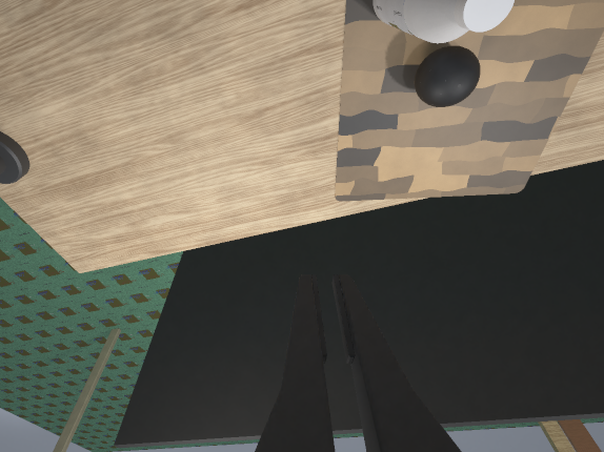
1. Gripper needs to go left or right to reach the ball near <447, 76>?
Right.
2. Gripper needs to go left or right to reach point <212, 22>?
Left.
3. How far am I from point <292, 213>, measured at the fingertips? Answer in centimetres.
Point <292, 213> is 41.4 cm away.
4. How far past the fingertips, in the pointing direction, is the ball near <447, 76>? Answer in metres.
About 0.271 m, forward only.
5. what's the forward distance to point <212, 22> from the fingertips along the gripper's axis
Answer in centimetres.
About 34.1 cm, forward only.
